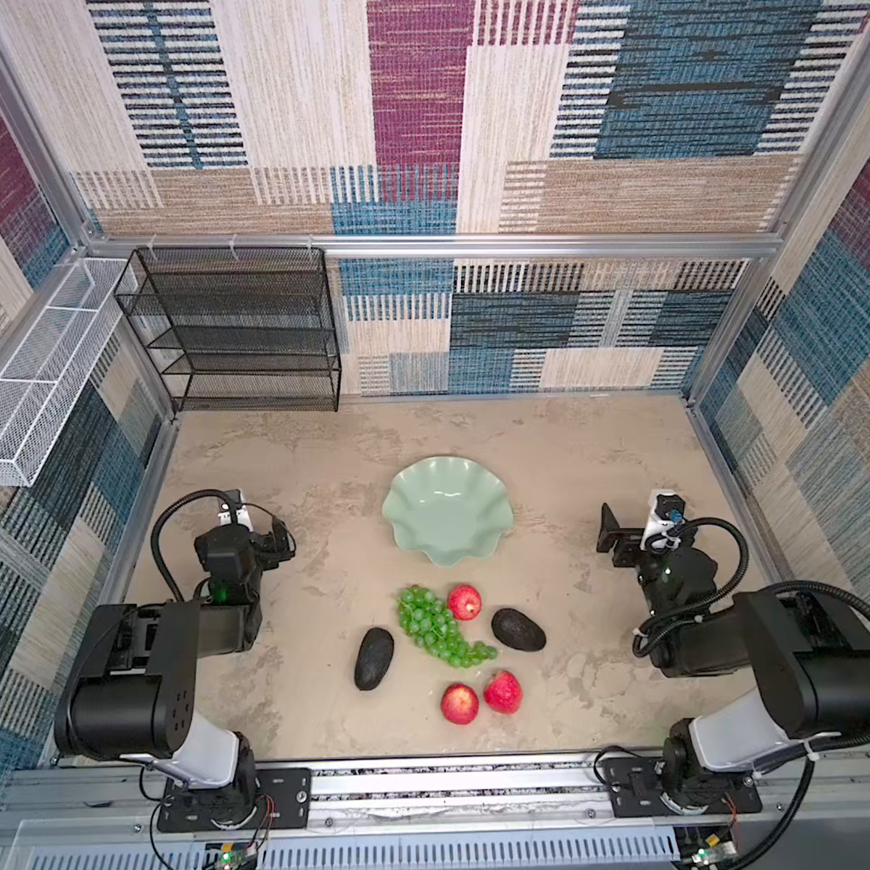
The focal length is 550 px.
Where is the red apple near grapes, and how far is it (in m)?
(465, 602), 0.878 m
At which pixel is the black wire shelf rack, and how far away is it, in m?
(225, 329), 1.122 m
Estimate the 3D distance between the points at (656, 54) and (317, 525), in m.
0.90
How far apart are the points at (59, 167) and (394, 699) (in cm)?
97.3
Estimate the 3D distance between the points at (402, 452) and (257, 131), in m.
0.61
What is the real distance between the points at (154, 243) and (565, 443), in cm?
85.9
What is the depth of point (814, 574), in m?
0.91
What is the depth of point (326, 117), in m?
0.82
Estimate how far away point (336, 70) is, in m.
0.76
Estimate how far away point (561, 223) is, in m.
0.96
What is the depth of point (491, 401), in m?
1.27
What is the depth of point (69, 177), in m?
0.88
